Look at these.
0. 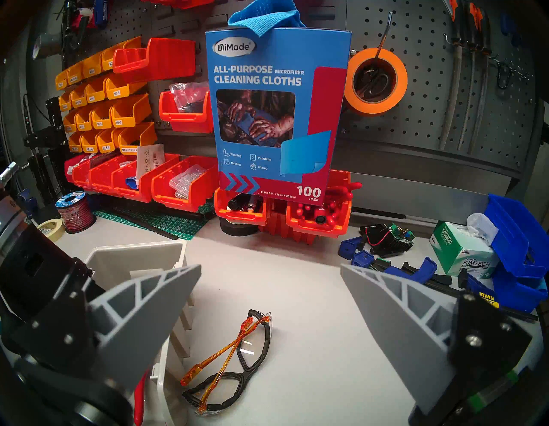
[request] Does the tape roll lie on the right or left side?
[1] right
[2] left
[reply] [1] right
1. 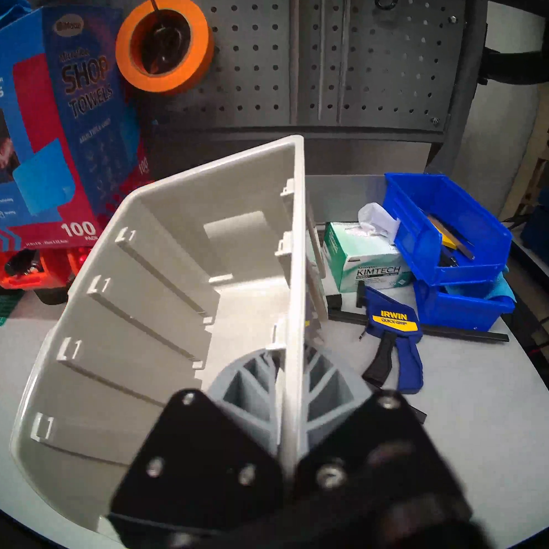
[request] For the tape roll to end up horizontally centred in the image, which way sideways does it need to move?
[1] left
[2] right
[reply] [2] right
